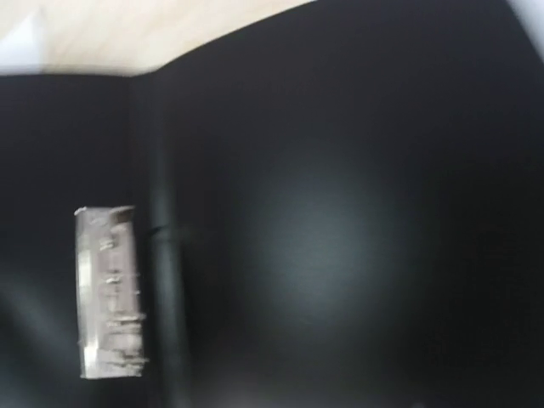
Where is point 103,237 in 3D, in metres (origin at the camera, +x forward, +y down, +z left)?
(0.240, 0.019, 0.094)

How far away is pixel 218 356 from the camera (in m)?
0.219

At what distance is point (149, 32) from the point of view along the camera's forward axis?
0.319m

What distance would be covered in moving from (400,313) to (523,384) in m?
0.063

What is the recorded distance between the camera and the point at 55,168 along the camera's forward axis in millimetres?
253

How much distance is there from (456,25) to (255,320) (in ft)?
0.629

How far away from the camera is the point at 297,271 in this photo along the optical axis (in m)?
0.213

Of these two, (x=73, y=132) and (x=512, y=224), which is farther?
(x=73, y=132)

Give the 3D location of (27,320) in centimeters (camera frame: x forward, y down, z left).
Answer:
(21.3, 6.3, 13.0)

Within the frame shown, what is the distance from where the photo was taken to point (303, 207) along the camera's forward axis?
0.223 meters

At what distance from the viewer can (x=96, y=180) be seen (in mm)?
259

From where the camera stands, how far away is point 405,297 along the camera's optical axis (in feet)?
0.625

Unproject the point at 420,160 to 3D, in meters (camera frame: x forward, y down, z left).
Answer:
(0.203, -0.021, -0.074)

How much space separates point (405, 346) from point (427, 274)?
34 mm

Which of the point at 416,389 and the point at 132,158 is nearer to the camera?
the point at 416,389

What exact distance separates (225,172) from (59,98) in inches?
5.13

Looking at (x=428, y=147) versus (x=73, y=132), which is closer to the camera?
(x=428, y=147)

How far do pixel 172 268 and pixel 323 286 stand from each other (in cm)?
9.0

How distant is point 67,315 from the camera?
220mm

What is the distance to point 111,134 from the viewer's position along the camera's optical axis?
27.6cm

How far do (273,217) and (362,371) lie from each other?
8.9 cm
